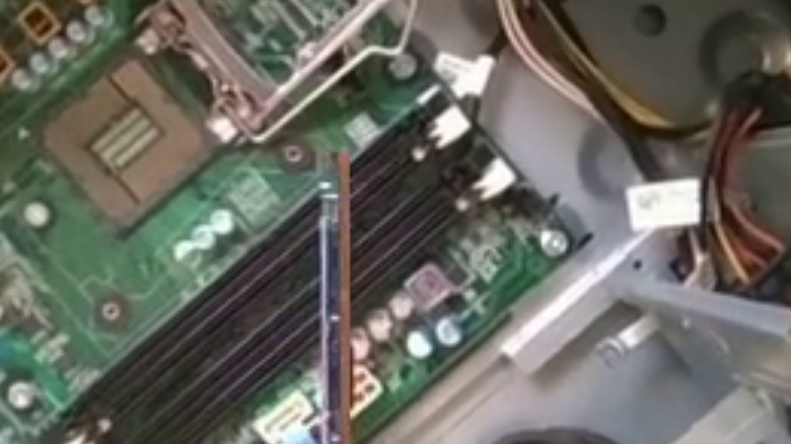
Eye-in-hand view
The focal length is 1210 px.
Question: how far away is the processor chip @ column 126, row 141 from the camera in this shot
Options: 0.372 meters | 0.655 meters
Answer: 0.372 meters

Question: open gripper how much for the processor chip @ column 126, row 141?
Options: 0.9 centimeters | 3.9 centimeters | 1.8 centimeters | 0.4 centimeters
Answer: 3.9 centimeters

